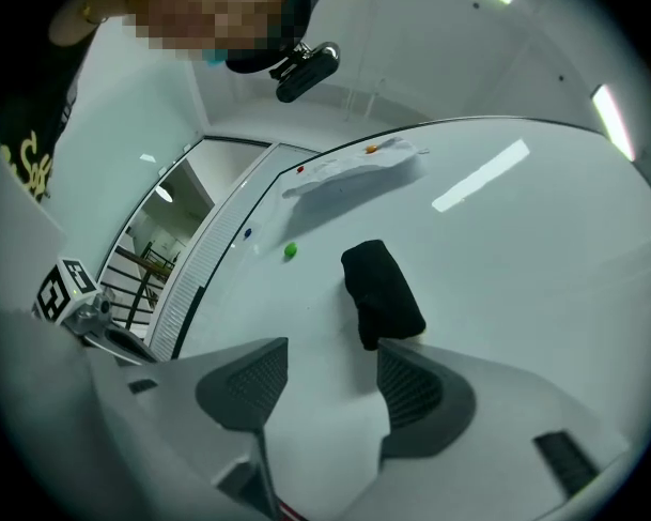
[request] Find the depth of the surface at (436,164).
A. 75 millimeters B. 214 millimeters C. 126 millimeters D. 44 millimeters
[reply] B
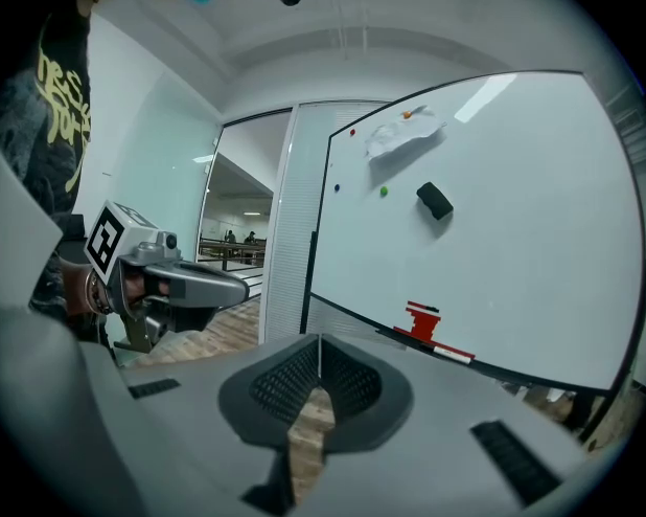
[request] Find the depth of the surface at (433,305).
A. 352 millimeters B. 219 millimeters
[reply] A
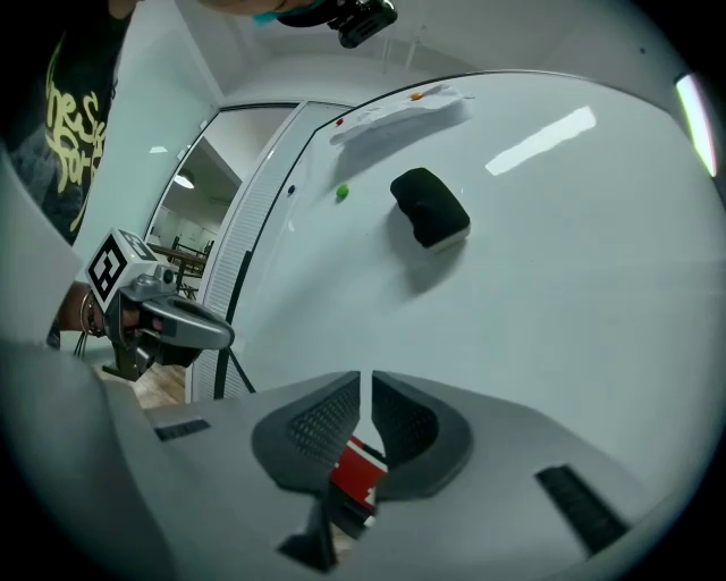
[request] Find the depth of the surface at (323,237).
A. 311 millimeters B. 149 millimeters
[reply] A
